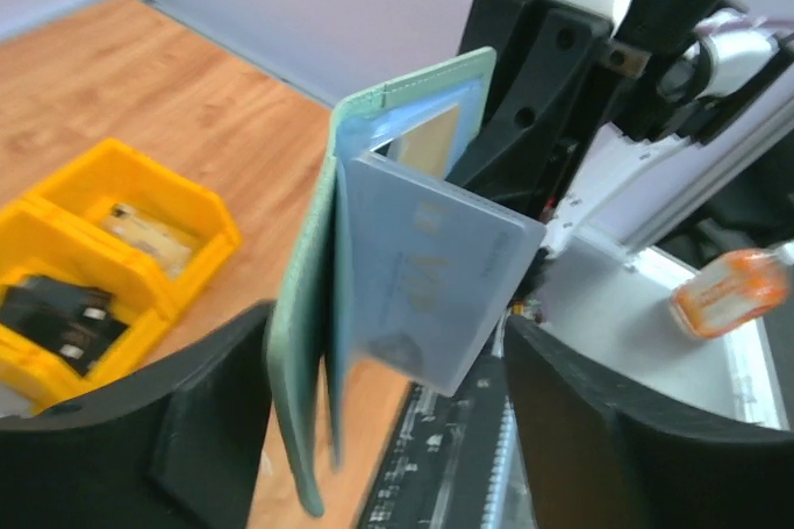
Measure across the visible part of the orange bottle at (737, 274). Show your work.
True size ~ 10.7 cm
Edges: (726, 252), (758, 316)
Size in pixels = sqrt((758 - 726)**2 + (316 - 252)**2) = 72 px
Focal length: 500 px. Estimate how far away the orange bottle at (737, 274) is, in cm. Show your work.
Depth = focal length * true size / size in pixels = 500 * 10.7 / 72 = 74.3 cm
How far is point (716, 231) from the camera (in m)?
2.525
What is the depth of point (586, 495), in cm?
8.1
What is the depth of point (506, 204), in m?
0.234
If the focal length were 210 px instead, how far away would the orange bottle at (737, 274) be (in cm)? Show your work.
Depth = focal length * true size / size in pixels = 210 * 10.7 / 72 = 31.2 cm
